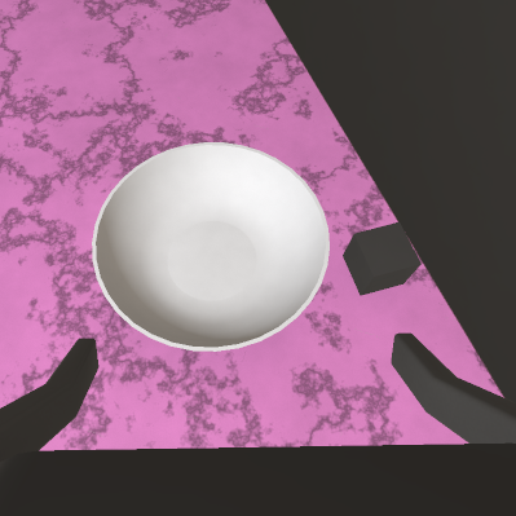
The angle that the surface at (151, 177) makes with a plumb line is 32 deg.
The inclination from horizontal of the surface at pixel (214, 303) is 4 deg.
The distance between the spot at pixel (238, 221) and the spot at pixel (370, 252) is 12 cm.
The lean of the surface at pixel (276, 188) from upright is 38 deg.
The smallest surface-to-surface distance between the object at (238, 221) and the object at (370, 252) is 2 cm.
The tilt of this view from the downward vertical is 27 deg.
